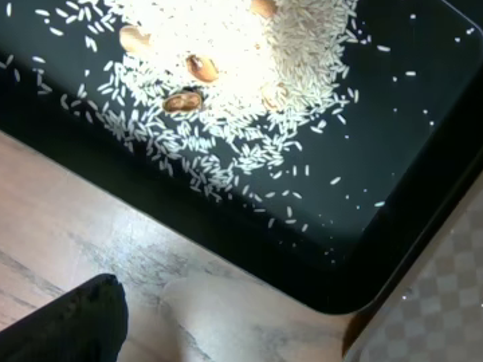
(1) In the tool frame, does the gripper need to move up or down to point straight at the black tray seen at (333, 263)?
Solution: Down.
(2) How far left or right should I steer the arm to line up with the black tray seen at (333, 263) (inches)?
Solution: Right by 0.6 inches.
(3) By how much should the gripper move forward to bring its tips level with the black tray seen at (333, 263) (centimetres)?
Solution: 13.2 centimetres.
